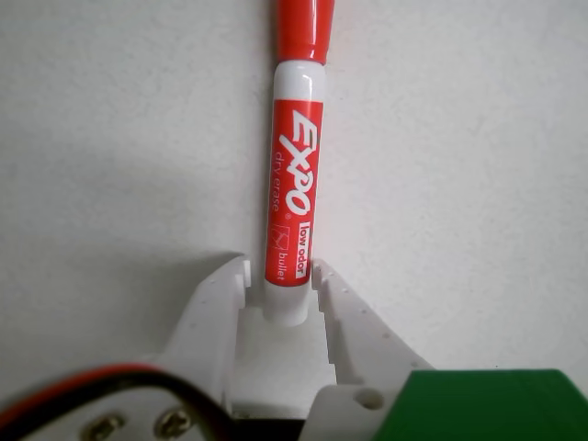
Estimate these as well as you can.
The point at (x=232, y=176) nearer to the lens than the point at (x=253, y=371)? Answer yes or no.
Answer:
Yes.
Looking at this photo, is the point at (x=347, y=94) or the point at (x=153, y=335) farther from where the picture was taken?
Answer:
The point at (x=153, y=335) is more distant.
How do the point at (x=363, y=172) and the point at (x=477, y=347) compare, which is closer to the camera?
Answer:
The closer one is the point at (x=363, y=172).
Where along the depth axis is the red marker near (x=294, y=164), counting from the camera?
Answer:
I'd estimate 0.112 m.
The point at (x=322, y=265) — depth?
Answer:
Maybe 0.125 m.
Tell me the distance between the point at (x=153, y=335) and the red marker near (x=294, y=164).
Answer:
roughly 0.101 m
